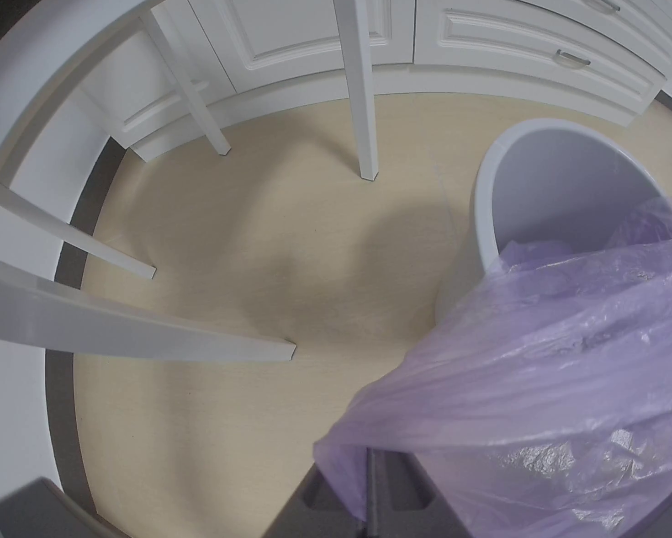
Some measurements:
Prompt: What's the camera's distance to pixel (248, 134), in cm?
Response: About 54.7 cm.

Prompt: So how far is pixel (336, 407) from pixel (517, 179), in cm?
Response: About 34.1 cm.

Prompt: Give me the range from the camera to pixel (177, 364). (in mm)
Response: About 371 mm.

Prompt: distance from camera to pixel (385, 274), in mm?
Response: About 353 mm.

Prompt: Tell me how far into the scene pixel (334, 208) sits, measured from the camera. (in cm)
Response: About 41.3 cm.

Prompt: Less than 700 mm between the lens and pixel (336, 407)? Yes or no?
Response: Yes.

